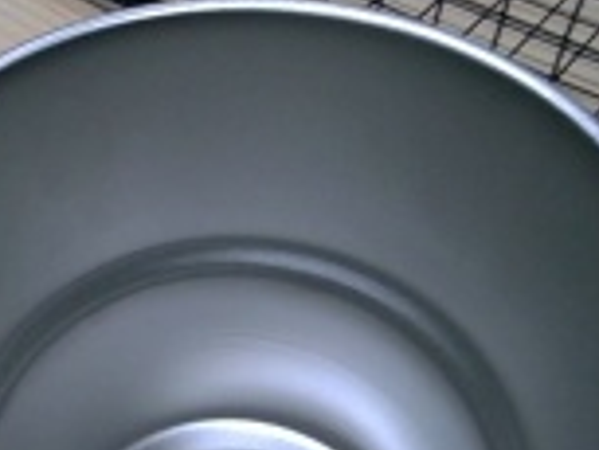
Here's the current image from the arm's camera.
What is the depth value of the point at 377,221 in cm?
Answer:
9.9
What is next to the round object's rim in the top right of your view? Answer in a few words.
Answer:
A black wire grid
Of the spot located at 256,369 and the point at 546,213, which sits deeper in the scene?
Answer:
spot located at 256,369
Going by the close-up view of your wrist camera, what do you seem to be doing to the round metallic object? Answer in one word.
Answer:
Inspecting
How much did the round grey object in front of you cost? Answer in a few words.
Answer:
Can't tell from the photo
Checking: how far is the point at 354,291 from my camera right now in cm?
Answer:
10.4
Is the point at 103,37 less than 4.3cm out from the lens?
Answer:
no
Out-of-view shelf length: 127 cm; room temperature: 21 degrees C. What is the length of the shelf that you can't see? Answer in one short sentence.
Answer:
The shelf is 127 cm long.
